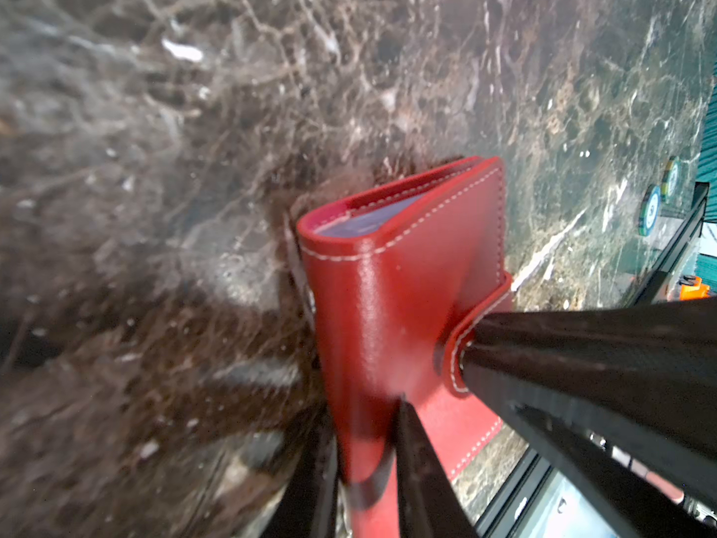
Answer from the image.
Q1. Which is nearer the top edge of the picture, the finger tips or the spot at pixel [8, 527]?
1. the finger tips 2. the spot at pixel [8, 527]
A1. 1

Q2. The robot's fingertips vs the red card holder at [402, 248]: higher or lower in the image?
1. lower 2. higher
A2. 1

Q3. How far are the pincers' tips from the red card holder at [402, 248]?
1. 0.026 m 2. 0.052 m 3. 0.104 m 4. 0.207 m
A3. 2

